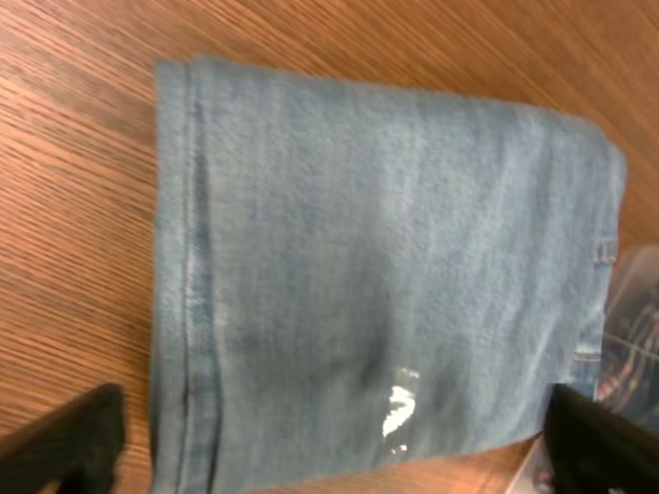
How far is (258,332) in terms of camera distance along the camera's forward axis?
0.169 metres

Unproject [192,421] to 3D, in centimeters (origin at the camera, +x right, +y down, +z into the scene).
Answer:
(-5.1, 6.6, 16.7)

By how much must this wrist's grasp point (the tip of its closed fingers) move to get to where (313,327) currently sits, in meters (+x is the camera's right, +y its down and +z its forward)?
(-0.007, -0.003, 0.079)

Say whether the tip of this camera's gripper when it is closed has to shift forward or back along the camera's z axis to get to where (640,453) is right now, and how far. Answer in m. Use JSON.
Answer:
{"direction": "back", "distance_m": 0.031}

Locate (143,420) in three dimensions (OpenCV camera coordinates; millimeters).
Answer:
(-84, 79, 202)

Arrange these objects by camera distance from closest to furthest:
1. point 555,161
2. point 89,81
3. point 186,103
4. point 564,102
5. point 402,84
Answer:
point 186,103 < point 89,81 < point 555,161 < point 402,84 < point 564,102

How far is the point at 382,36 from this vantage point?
212mm

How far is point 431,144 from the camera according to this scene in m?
0.177

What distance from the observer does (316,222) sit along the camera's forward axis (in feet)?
0.546

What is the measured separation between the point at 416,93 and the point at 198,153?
91 mm

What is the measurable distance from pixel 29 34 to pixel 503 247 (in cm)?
20.2

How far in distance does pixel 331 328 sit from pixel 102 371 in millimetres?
102

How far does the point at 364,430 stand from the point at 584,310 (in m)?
0.118

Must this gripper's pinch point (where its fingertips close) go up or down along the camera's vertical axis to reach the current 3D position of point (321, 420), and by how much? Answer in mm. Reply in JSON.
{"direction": "down", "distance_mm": 38}

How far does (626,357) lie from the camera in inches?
10.69

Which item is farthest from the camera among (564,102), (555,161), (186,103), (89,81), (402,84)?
(564,102)

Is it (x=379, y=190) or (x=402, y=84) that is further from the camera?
(x=402, y=84)

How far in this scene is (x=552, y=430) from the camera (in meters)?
0.090

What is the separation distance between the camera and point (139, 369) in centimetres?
19.8

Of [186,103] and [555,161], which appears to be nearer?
[186,103]

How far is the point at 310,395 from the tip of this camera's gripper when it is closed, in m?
0.090

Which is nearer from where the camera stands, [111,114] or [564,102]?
[111,114]

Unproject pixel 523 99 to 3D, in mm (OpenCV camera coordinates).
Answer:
(109, -83, 248)

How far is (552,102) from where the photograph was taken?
25.6 centimetres

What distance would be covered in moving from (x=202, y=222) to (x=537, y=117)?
0.500ft

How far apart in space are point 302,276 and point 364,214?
1.32 inches

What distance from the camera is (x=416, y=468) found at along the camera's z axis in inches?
10.47
